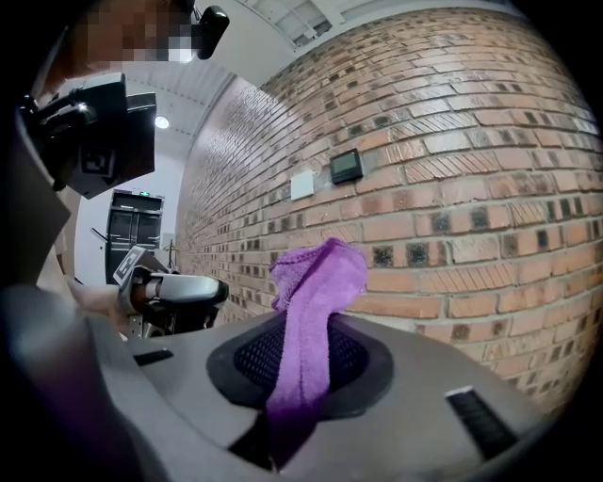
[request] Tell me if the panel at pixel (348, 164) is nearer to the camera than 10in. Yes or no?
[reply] No.
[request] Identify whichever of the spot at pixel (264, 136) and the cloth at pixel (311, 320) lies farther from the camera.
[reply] The spot at pixel (264, 136) is the farther one.
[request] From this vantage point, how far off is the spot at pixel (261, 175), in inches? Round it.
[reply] The spot at pixel (261, 175) sits about 25in away.
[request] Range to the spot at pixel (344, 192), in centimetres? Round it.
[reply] 37cm or so.
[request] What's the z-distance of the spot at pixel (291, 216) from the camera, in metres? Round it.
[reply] The camera is 0.49m from the spot at pixel (291, 216).
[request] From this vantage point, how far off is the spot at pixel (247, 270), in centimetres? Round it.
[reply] Depth: 67cm.
